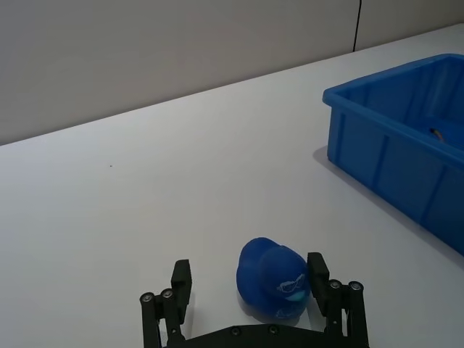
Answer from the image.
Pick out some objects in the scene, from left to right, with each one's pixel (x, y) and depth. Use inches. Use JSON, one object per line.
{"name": "blue rubber duck", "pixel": [272, 278], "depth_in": 5.9}
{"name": "blue plastic bin", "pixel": [399, 131], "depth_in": 7.7}

